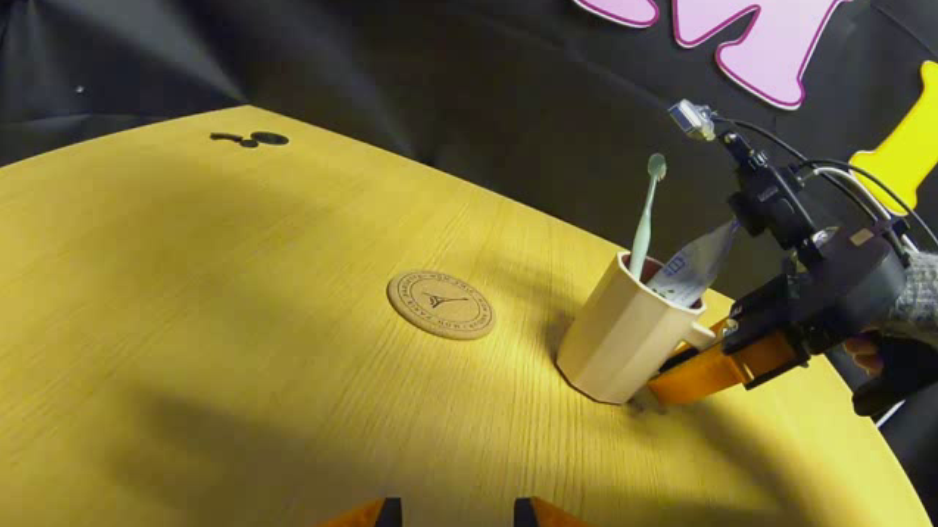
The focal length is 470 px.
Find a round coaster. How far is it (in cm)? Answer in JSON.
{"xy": [441, 302], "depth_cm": 37.8}
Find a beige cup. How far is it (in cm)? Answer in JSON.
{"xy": [629, 327], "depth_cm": 31.3}
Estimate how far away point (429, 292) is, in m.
0.39
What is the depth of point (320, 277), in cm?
34.8
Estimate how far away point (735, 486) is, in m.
0.30
